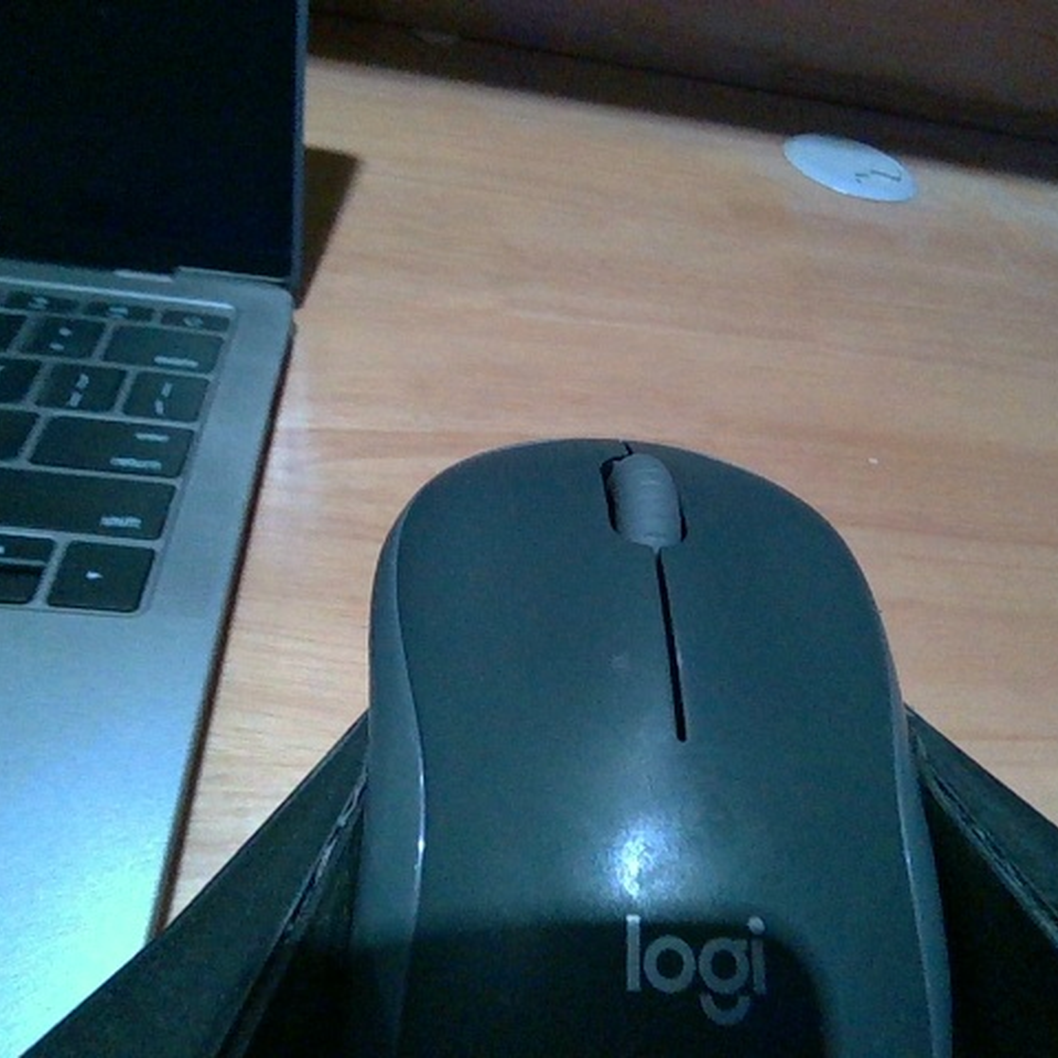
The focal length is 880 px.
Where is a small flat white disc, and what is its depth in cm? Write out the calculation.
Pixel: (847, 166)
Edge pixels: (783, 145), (914, 189)
Apparent size = sqrt((914 - 783)^2 + (189 - 145)^2) = 138 px
True size ≈ 7.0 cm
Distance from the camera = focal length * true size / apparent size = 880 * 7.0 / 138 = 44.6 cm
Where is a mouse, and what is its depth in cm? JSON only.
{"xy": [644, 750], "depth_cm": 7.6}
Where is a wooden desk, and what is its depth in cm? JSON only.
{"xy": [776, 373], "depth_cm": 29.9}
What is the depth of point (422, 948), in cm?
6.9
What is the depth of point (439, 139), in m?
0.376
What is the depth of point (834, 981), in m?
0.069
